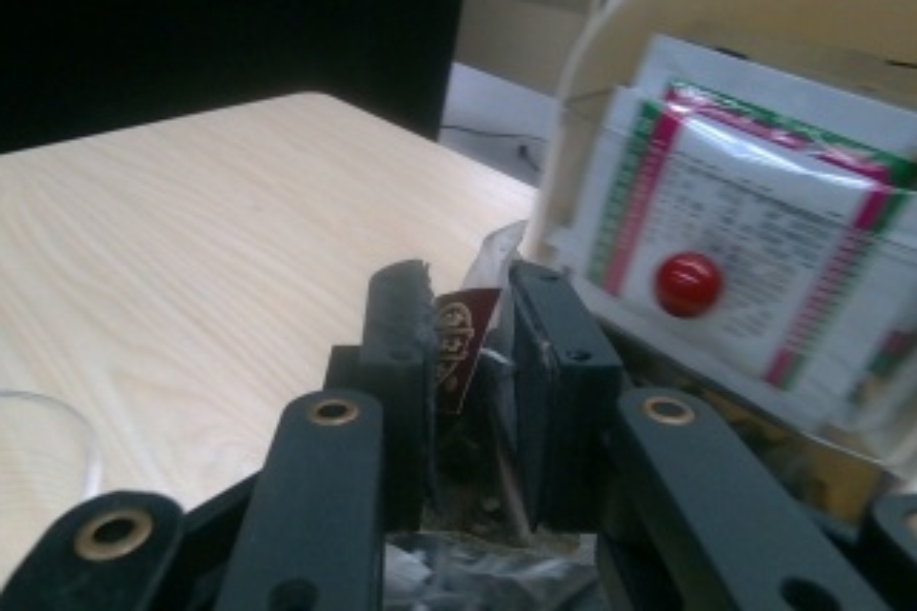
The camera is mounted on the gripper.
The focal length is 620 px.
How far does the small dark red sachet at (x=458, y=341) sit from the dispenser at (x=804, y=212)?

Roughly 10 cm.

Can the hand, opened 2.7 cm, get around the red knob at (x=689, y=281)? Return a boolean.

True

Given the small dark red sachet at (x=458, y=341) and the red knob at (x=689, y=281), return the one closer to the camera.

The small dark red sachet.

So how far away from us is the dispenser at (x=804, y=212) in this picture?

Roughly 14 cm.

